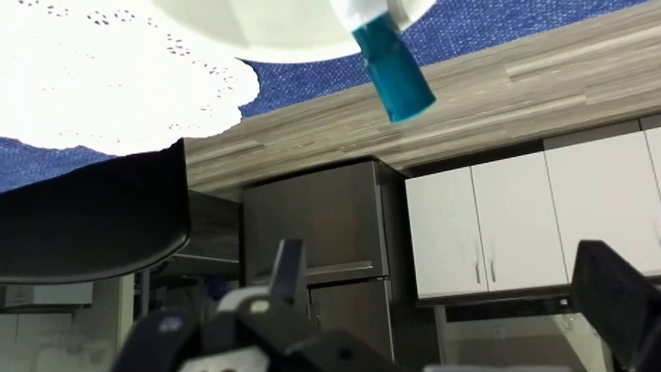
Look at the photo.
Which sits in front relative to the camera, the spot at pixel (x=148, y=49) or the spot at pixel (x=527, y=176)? Should be the spot at pixel (x=148, y=49).
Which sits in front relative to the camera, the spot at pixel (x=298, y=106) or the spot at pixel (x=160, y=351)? Should be the spot at pixel (x=160, y=351).
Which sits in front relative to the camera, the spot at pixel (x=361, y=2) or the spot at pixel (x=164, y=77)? Should be the spot at pixel (x=361, y=2).
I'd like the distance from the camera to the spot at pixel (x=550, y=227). The depth is 2654mm.
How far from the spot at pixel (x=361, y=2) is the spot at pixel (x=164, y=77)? That's roughly 242mm.
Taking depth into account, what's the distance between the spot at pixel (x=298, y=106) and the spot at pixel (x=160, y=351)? Best guess: 2176mm.
